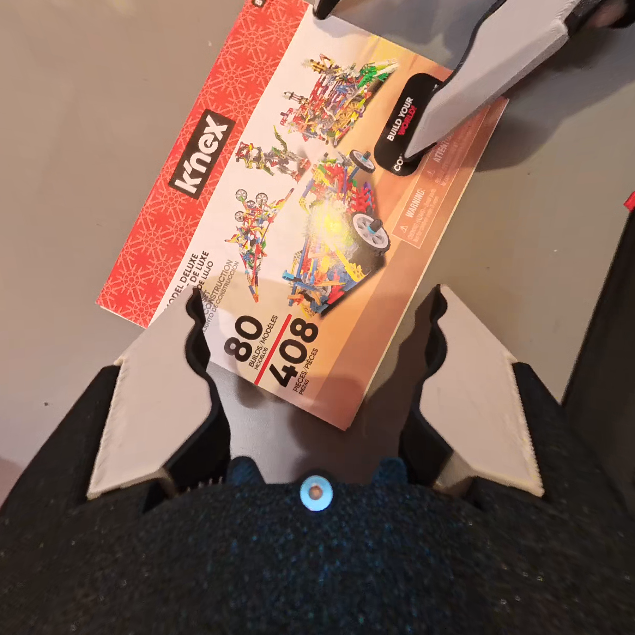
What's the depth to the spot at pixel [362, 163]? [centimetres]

14.5 centimetres from the camera.

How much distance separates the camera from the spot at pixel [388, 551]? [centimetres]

I'd estimate 4.5 centimetres.

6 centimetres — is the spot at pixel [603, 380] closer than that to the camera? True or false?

false

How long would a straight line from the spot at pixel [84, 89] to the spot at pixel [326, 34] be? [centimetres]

About 13.0 centimetres.

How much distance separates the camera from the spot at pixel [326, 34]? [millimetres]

144 millimetres or so.

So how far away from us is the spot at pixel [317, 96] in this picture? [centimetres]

Its depth is about 14.5 centimetres.

